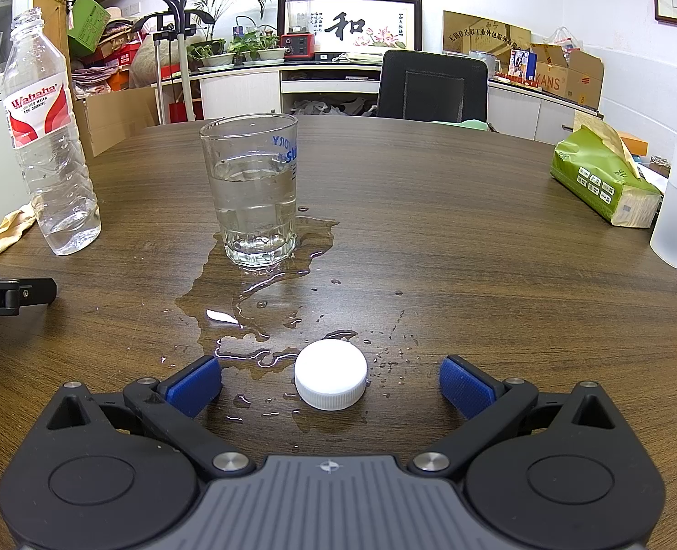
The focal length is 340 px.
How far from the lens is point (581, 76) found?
3.999ft

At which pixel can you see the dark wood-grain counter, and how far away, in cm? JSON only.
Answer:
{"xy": [457, 240], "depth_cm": 25.6}

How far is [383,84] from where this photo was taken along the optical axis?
4.133 ft

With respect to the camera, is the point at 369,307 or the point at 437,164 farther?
the point at 437,164

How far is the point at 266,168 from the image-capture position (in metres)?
0.18

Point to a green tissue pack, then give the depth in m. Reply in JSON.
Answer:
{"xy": [603, 177], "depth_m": 0.299}

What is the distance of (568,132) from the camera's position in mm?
1376

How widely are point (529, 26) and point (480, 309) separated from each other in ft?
7.68

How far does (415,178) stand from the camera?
13.88 inches

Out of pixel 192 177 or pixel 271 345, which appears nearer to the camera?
pixel 271 345

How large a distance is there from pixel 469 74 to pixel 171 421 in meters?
1.50

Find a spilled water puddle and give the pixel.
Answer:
[251,299]

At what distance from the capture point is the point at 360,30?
165.7 cm

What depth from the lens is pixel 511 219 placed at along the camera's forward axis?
0.29m

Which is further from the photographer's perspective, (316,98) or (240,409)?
(316,98)

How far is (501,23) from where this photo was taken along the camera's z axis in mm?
1497

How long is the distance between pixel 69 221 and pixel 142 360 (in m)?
0.18

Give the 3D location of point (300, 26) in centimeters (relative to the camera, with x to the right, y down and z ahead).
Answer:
(-21.1, -142.5, 155.6)

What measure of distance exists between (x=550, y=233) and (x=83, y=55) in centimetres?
242.8

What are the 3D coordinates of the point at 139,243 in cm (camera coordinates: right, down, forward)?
(-16.5, -2.8, 24.8)

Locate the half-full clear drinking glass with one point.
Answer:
(254, 190)
